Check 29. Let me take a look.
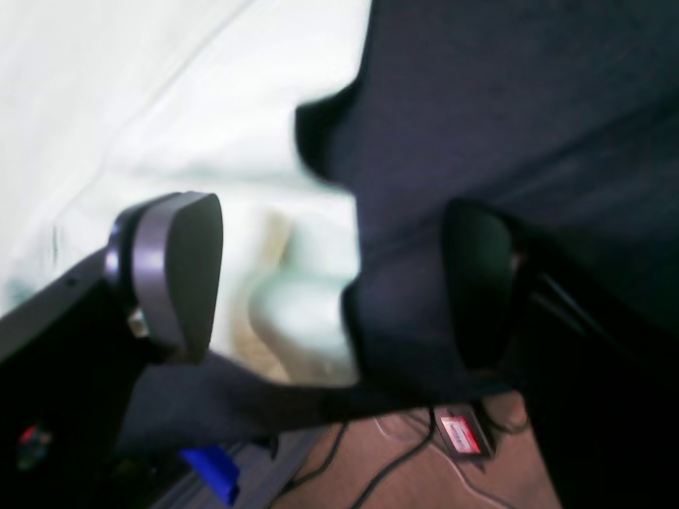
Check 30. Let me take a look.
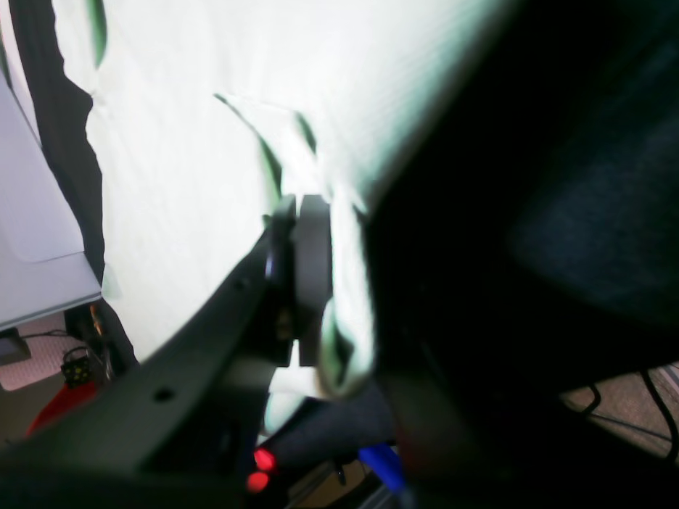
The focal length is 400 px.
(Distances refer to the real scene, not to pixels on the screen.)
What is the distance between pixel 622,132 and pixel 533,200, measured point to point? about 26 millimeters
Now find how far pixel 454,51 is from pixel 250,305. about 78 millimeters
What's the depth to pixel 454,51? about 98 millimeters
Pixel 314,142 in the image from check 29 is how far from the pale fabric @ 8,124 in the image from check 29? about 191 millimeters
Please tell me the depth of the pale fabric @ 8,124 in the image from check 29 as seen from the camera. about 211 millimeters
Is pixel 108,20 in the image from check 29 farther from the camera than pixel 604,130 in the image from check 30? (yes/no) yes
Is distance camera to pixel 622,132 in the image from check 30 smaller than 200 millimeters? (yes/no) yes
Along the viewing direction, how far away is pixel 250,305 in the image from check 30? about 77 millimeters
